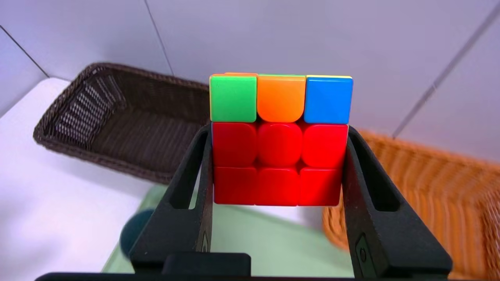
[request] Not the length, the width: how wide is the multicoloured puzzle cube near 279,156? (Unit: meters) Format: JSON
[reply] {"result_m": 0.060}
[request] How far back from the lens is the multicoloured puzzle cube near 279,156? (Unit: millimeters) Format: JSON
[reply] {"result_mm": 115}
